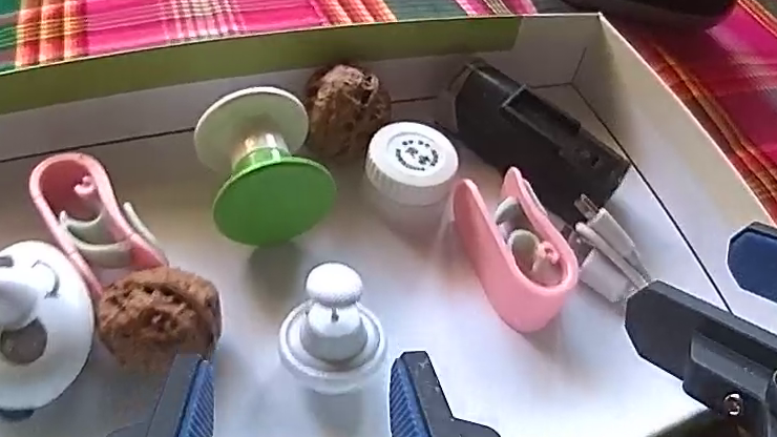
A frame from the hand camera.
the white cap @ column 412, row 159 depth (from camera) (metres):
0.184
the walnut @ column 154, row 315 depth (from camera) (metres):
0.142
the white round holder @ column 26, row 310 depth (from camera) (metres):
0.139
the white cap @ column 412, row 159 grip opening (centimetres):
2.6
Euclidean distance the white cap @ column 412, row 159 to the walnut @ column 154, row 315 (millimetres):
86
